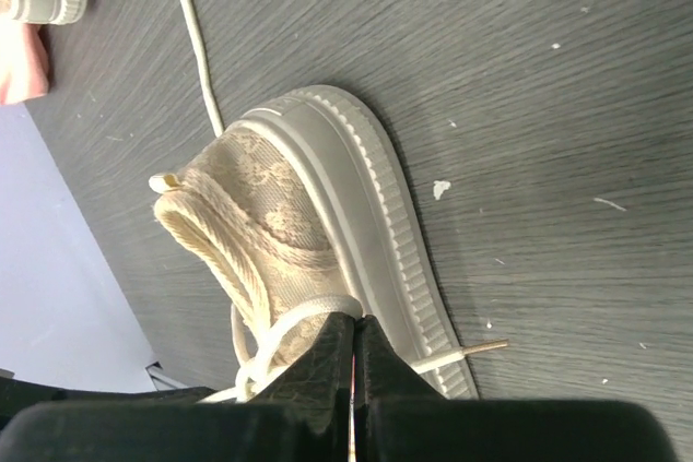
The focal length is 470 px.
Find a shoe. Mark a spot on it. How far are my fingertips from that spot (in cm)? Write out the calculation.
Where the fingertips would meet: at (355, 325), depth ≈ 14.9 cm
Shoe: at (284, 206), depth ≈ 17.3 cm
Ahead = object depth - fingertip depth = 17.3 - 14.9 = 2.4 cm
Right of the fingertips ≈ -2.6 cm
Down from the fingertips ≈ -4.0 cm
Total distance = √(ahead² + right² + down²) = √(2.4² + (-2.6)² + (-4.0)²) = 5.3 cm
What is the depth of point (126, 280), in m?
0.601
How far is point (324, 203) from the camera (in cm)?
17.7
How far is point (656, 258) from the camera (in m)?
0.145
